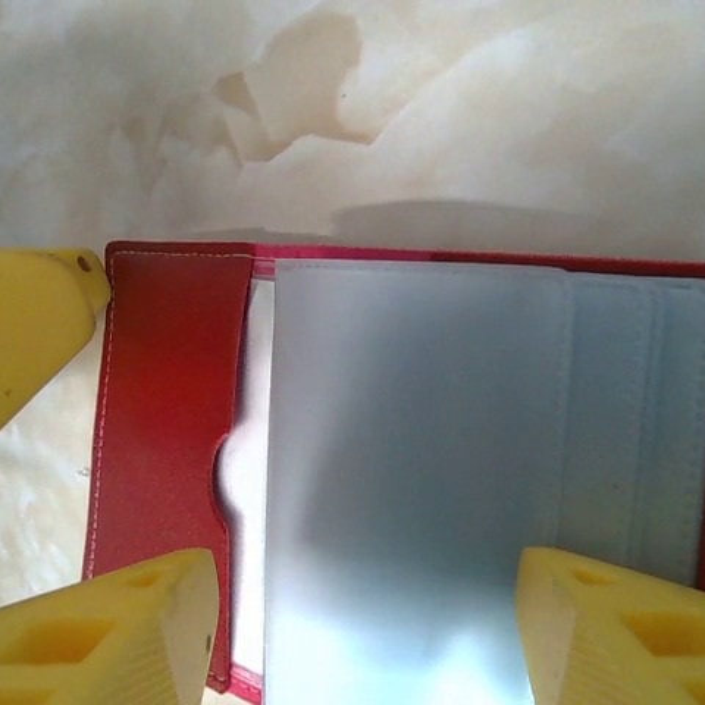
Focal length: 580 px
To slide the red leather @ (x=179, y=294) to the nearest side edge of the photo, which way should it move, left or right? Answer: left
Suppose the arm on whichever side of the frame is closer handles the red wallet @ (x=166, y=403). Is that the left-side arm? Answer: yes
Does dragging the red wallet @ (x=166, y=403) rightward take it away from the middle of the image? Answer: no
